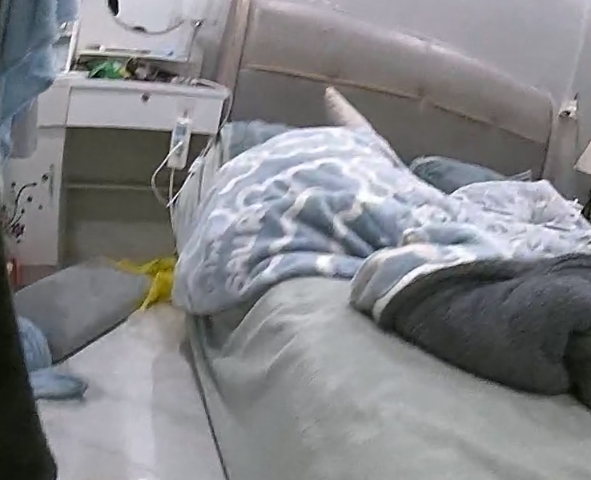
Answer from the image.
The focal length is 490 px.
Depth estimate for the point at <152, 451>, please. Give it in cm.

89.9

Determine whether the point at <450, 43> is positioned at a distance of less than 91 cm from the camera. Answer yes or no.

no

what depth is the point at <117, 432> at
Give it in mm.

932

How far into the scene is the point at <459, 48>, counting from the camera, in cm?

200.7

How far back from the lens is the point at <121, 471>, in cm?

82.7

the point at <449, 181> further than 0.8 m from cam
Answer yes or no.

yes

